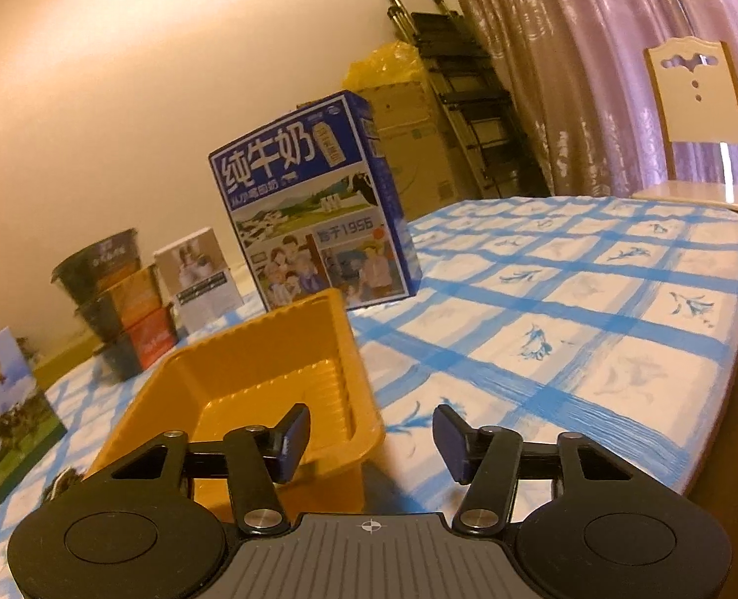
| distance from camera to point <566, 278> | 38.0 centimetres |
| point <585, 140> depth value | 137.4 centimetres |
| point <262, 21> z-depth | 117.2 centimetres |
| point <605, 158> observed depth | 131.0 centimetres |
